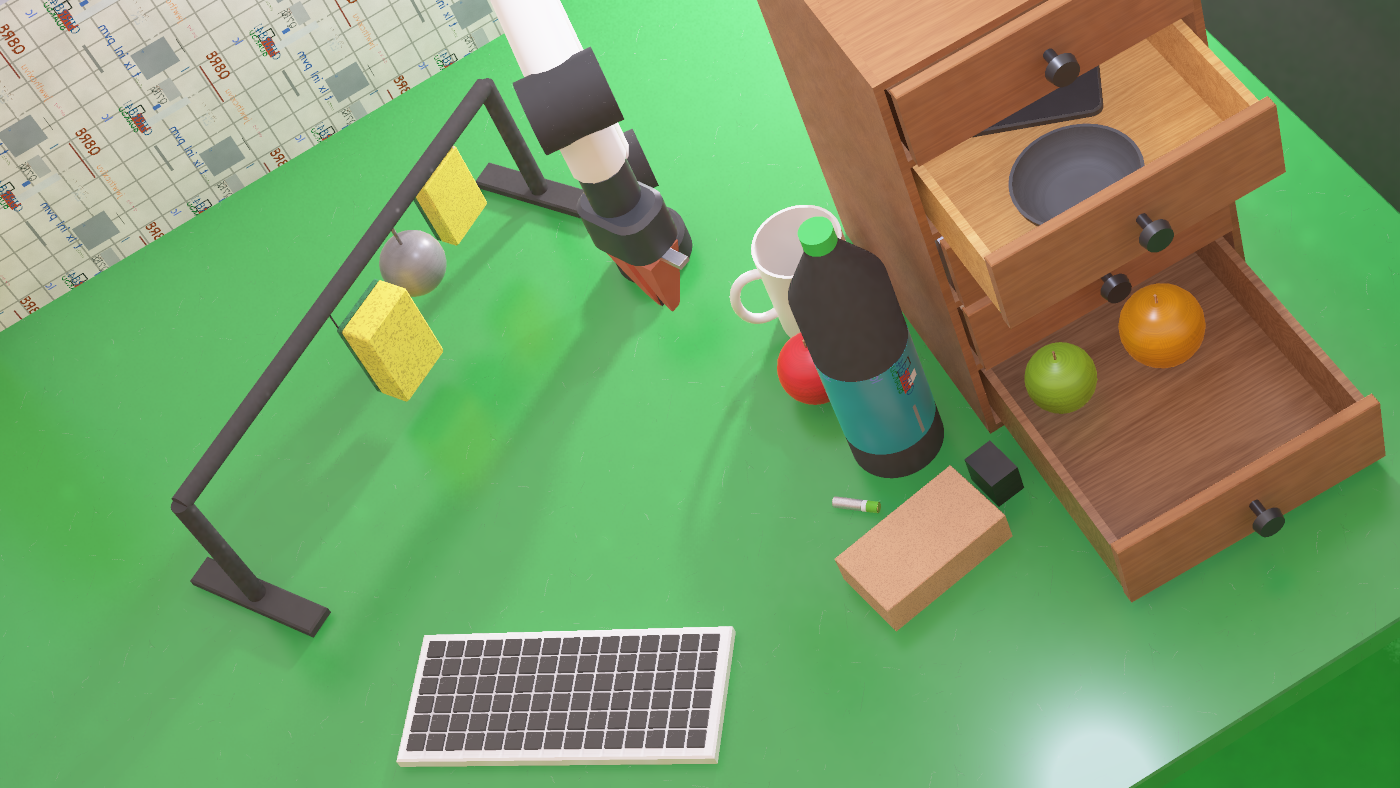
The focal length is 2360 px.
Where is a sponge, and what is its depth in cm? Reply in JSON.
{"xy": [390, 339], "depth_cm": 228.4}
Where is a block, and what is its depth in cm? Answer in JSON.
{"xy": [994, 473], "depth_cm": 209.3}
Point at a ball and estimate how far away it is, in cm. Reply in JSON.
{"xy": [413, 262], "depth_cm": 231.5}
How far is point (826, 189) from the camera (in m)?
2.389
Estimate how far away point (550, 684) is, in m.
2.121
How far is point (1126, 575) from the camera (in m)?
1.974
